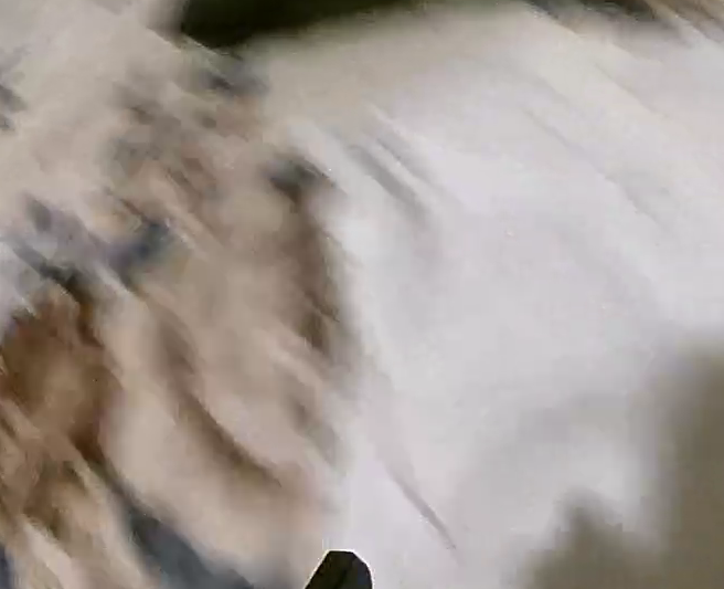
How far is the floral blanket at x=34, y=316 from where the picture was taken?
Approx. 38.3 cm

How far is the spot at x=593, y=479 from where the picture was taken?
Approx. 22.2 cm

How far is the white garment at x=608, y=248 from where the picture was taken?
Approx. 25.9 cm

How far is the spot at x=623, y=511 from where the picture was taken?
Approx. 21.3 cm

